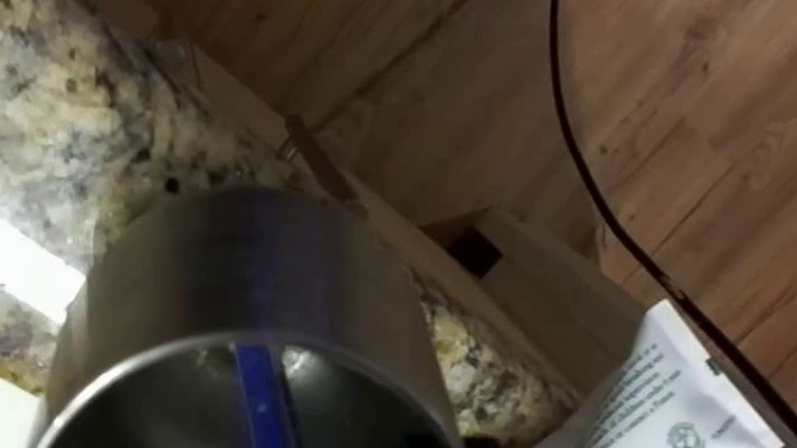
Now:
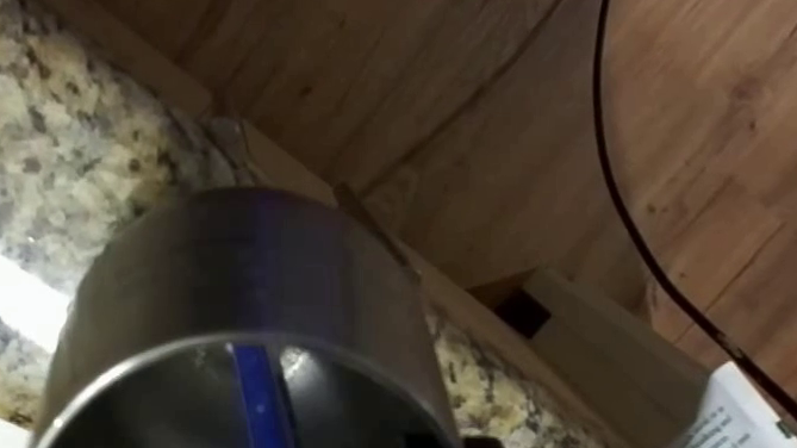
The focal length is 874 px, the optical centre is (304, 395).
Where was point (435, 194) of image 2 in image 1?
[390, 129]
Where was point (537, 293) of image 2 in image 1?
[490, 234]
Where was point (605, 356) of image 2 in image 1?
[553, 296]
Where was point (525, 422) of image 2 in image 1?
[466, 357]
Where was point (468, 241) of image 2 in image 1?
[422, 178]
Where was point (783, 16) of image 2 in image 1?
out of view
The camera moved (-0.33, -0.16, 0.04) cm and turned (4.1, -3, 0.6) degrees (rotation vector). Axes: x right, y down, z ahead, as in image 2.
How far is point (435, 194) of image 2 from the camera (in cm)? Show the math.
Match in image 1: (390, 129)
Lens distortion: small
Corrected for the turn = (390, 129) rotated by (-4.1, 3, -0.6) degrees = (432, 193)
Parallax in x = 432 - 435 = -3 px, too small to triangulate
Estimated depth: about 112.7 cm
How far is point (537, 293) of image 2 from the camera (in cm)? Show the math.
Match in image 1: (490, 234)
Lens distortion: small
Corrected for the turn = (490, 234) rotated by (-4.1, 3, -0.6) degrees = (535, 294)
Parallax in x = 535 - 537 = -2 px, too small to triangulate
Estimated depth: about 112.6 cm
